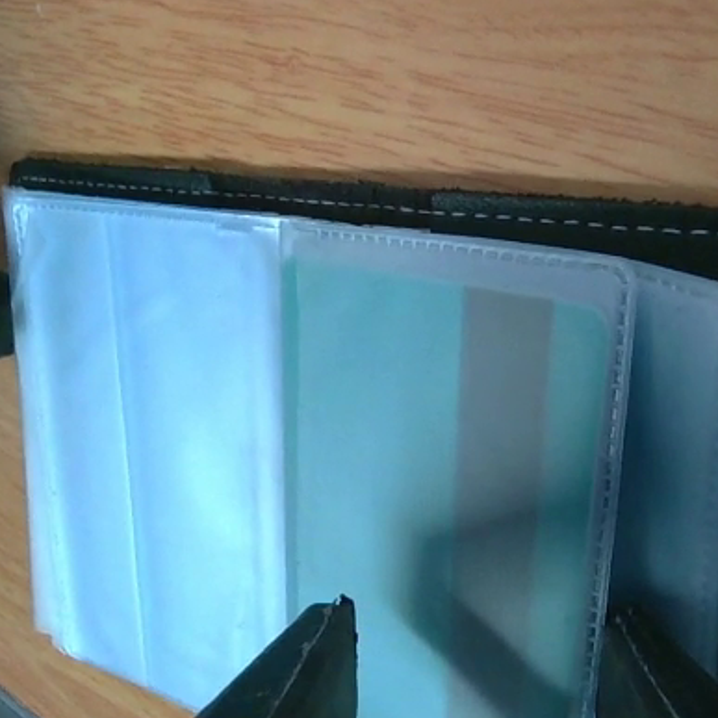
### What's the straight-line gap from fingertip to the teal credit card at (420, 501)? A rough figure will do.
2 cm

